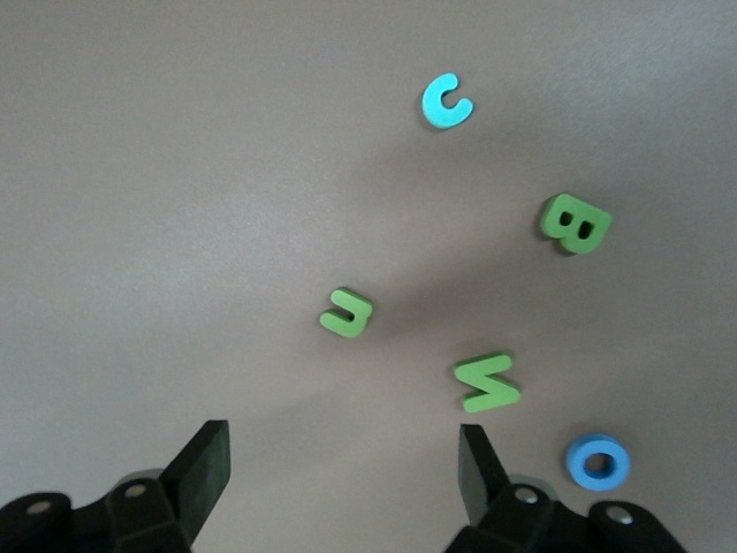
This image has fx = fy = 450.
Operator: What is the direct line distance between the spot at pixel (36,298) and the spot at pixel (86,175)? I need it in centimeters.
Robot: Approx. 8.2 centimeters
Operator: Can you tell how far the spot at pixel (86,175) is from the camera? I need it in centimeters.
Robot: Approx. 24.8 centimeters
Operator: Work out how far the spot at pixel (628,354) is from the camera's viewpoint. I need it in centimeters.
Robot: Approx. 25.2 centimeters
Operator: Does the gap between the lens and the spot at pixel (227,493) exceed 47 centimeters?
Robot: Nope
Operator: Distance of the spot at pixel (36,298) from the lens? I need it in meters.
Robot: Approx. 0.263 meters
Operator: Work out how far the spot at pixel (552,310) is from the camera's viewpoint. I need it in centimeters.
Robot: Approx. 24.9 centimeters
